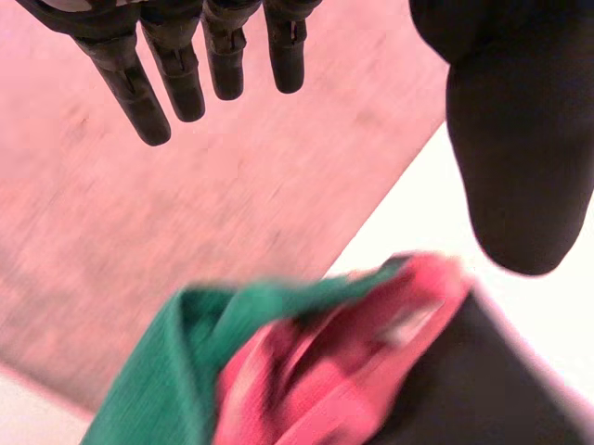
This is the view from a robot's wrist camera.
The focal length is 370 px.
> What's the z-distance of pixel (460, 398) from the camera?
Approx. 19.9 centimeters.
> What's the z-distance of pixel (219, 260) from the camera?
Approx. 54.2 centimeters.
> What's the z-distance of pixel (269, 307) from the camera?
Approx. 24.1 centimeters.
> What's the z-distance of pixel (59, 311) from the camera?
Approx. 49.3 centimeters.
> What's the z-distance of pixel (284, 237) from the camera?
Approx. 56.5 centimeters.
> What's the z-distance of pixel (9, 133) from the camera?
Approx. 45.8 centimeters.
